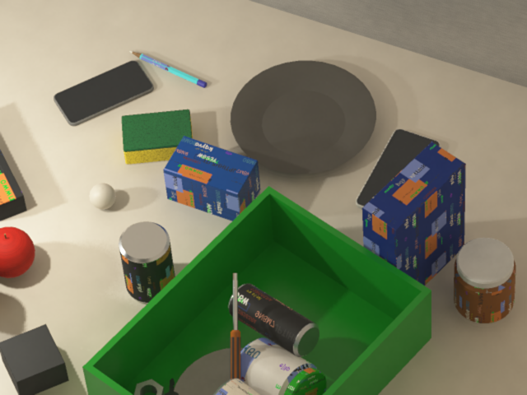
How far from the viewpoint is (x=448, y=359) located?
351.8 centimetres

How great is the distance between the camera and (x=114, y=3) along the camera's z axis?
13.008ft

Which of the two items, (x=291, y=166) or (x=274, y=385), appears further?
(x=291, y=166)

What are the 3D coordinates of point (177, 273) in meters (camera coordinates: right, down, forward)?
(-0.127, 0.113, 3.635)

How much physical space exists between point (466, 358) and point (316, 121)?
1.604 ft

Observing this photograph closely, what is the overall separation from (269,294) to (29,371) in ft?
1.230

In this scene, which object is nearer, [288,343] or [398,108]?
[288,343]

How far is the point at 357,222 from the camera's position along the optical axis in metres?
3.673

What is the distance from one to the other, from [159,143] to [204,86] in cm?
15.4

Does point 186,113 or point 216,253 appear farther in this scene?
point 186,113

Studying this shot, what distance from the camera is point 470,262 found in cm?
349.2

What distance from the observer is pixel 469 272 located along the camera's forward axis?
3.482m

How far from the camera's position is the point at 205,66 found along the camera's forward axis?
12.712ft

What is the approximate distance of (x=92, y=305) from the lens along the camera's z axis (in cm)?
360.9

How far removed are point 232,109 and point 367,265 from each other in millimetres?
418

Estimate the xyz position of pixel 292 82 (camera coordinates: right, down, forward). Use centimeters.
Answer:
(4.6, -17.9, 383.2)

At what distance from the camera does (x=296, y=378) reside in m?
3.384
